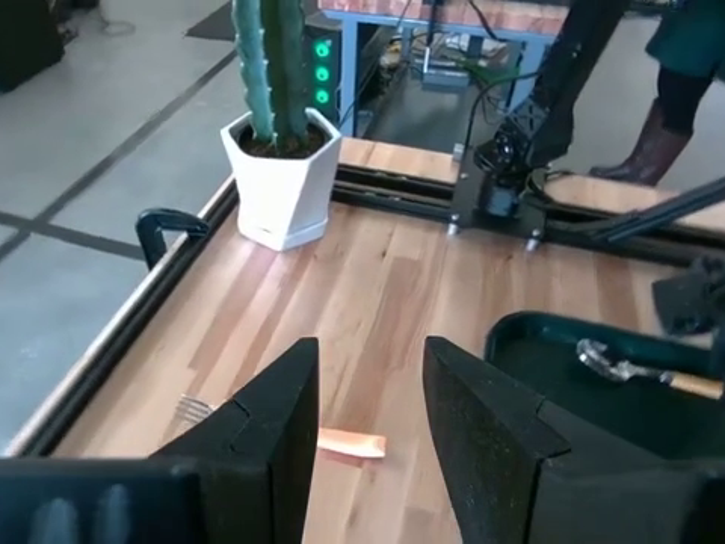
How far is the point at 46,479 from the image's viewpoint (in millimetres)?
33

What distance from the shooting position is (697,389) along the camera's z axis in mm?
526

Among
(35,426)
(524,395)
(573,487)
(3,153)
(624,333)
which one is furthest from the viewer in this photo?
(3,153)

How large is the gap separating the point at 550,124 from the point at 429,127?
2000 millimetres

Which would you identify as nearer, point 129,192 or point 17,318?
point 17,318

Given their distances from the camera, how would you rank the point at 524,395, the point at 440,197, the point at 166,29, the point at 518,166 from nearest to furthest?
the point at 524,395, the point at 518,166, the point at 440,197, the point at 166,29

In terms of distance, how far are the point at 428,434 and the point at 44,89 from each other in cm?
336.7

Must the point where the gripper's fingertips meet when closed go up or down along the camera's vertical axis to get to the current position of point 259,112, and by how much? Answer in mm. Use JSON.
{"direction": "up", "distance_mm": 202}

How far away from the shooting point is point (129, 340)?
0.521 metres

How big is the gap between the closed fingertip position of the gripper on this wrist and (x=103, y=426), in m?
0.446

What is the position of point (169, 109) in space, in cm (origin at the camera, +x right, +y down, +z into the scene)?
(-110.9, -93.3, 274.2)

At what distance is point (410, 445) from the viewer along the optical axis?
18.26 inches

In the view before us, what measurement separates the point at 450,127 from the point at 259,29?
2.156 meters

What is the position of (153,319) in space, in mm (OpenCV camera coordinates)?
(-243, 55, 551)

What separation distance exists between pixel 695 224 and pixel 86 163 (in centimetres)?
247.3

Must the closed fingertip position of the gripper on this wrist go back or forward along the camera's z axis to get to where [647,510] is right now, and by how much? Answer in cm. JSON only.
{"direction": "back", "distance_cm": 6.6}

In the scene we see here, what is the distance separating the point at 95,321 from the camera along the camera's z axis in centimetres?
163.6

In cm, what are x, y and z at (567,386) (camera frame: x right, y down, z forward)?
(21.2, 11.9, 52.0)

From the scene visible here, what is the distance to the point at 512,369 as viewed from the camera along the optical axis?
53.1 cm

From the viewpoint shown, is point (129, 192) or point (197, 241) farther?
point (129, 192)

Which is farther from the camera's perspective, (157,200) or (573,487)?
(157,200)

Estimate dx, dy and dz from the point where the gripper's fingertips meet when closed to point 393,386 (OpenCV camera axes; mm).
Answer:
(28, 98, 400)

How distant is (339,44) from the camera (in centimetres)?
197.7

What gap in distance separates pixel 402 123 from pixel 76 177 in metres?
1.607

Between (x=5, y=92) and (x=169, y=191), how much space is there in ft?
5.166

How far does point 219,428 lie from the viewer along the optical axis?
0.209ft

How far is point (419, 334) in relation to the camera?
56.0 centimetres
